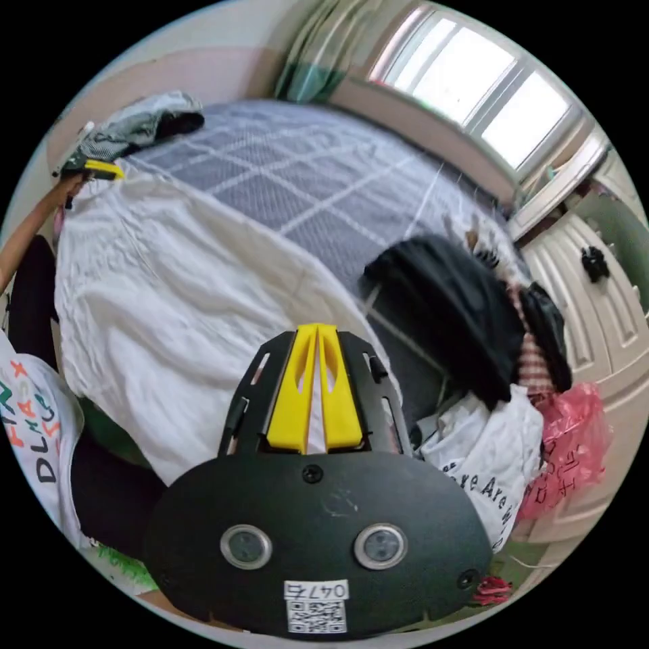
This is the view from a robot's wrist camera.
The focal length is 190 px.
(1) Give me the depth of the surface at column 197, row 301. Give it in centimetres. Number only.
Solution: 20.2
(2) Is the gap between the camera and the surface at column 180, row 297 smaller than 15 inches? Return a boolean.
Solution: true
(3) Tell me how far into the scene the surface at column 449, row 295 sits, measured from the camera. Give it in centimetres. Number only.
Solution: 23.9
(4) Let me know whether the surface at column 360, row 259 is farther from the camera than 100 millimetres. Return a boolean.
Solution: true
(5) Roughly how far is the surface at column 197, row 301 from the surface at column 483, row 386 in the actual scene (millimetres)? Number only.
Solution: 415
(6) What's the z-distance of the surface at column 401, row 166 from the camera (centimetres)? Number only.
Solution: 63.1
